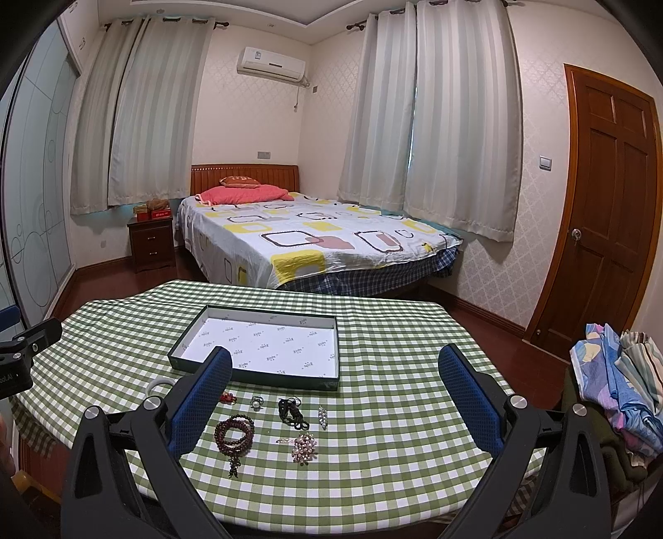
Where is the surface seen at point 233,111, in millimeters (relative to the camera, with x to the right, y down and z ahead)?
(-1156, -1890, 2268)

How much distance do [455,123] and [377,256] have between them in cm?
121.8

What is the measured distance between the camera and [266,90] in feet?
7.843

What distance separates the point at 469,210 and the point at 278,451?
5.910ft

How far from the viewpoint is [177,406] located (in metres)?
0.067

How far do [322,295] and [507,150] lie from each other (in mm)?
1498

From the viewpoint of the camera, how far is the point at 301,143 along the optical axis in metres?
2.952

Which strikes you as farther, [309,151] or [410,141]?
[309,151]

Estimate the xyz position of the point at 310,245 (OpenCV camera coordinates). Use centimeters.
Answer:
(-9.7, -12.9, 101.2)

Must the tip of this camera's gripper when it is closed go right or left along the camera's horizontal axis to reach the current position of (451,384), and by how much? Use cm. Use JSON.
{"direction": "right", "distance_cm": 5.1}

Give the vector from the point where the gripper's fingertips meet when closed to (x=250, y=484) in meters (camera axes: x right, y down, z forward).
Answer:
(-0.112, 0.234, 0.108)

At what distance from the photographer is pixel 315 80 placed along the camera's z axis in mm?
2521

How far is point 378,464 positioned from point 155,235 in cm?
245.3

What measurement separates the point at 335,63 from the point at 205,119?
1.637 m

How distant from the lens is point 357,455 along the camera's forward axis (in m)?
0.302

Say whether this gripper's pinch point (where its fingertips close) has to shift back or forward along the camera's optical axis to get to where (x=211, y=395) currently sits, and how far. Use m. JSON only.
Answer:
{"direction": "back", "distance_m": 0.041}

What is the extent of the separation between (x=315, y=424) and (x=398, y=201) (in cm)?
197.2

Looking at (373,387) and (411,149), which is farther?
(411,149)

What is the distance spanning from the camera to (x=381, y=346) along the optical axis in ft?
1.841

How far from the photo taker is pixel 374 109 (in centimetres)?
188.9

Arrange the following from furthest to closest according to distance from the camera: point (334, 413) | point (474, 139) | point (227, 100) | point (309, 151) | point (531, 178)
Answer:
point (309, 151)
point (227, 100)
point (474, 139)
point (531, 178)
point (334, 413)

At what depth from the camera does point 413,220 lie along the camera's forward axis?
6.285 ft

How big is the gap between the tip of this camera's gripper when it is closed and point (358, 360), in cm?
40.6

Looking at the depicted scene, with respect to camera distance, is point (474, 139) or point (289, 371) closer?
point (289, 371)

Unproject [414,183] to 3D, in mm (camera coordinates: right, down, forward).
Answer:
(632, -756, 1866)

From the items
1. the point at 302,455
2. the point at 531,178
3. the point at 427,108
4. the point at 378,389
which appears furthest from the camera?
the point at 427,108

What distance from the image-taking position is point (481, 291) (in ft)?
5.462
